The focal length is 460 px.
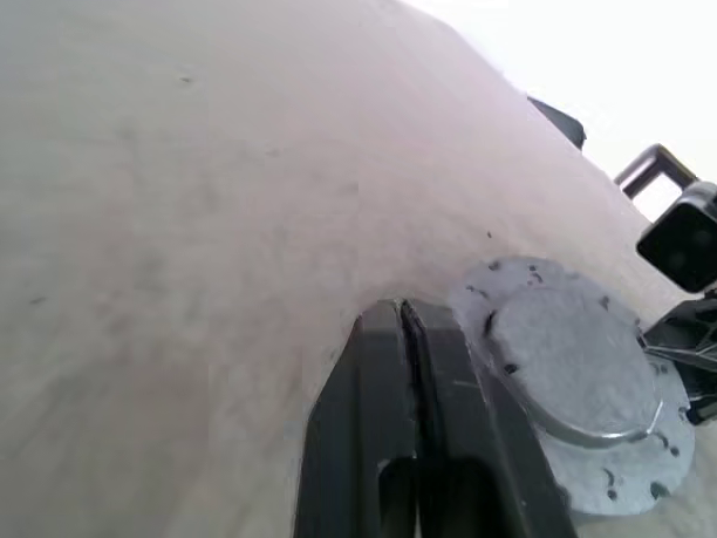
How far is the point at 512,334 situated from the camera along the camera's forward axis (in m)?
0.16

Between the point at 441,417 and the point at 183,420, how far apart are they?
0.09 metres

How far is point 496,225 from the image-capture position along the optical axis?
1.017 feet

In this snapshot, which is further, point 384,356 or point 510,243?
point 510,243

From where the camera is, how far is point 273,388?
0.483ft

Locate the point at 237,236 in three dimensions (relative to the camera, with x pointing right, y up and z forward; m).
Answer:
(-0.048, 0.013, 0.186)

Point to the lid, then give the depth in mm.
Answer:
[575,370], 155 mm

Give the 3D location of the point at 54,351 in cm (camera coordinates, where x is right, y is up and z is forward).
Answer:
(-8.1, -2.2, 12.2)

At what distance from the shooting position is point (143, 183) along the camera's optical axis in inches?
7.11

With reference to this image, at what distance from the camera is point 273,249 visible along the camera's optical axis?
19.2cm

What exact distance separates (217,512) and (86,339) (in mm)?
60

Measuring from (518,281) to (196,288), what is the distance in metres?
0.13

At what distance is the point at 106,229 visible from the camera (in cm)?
15.8

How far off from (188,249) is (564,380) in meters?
0.14

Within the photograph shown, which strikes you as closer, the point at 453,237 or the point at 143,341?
the point at 143,341

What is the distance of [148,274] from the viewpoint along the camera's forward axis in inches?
6.05

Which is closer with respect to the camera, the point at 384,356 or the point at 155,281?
the point at 384,356

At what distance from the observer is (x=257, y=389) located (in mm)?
144
